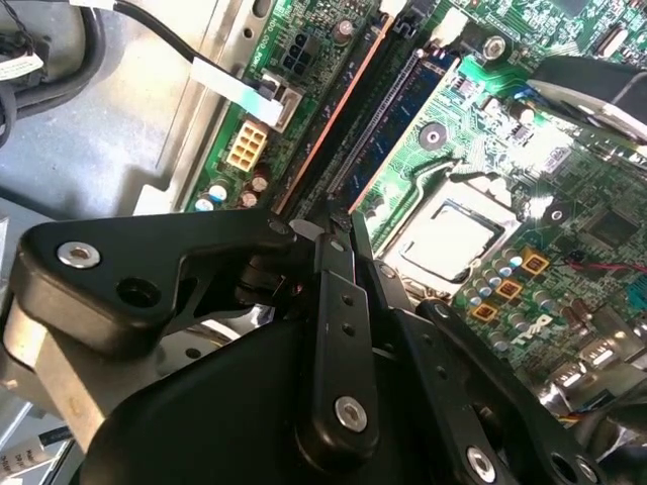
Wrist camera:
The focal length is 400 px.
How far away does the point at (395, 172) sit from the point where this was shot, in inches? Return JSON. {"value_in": 7.0}
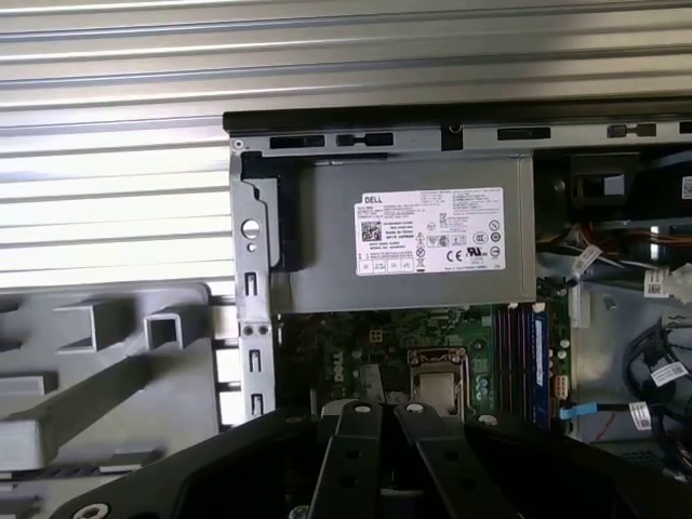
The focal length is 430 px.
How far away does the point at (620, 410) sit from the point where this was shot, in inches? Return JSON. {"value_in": 14.7}
